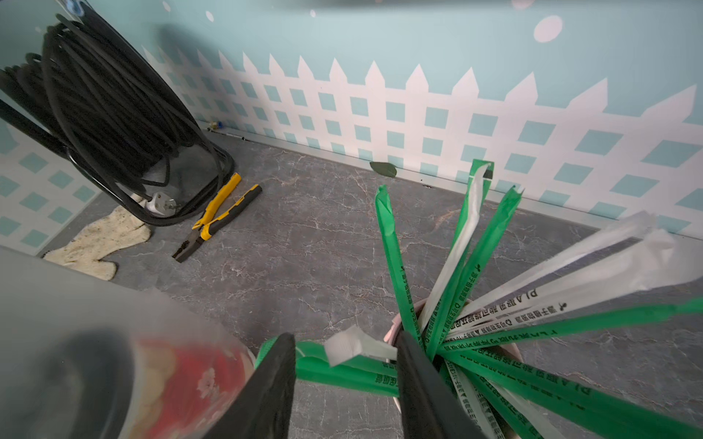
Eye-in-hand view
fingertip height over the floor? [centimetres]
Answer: About 22.3 cm
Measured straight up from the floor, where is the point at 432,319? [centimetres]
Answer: About 10.5 cm
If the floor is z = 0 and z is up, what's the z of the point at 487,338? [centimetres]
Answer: About 11.5 cm
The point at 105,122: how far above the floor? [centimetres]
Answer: About 17.3 cm
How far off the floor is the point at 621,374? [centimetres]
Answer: About 0.0 cm
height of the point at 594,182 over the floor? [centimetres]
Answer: About 2.8 cm
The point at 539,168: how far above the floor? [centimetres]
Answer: About 3.3 cm
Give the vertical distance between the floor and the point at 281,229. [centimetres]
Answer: About 0.0 cm
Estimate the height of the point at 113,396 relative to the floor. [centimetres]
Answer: About 16.9 cm
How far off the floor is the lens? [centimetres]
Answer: About 32.9 cm
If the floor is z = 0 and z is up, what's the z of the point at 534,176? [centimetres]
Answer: About 1.8 cm
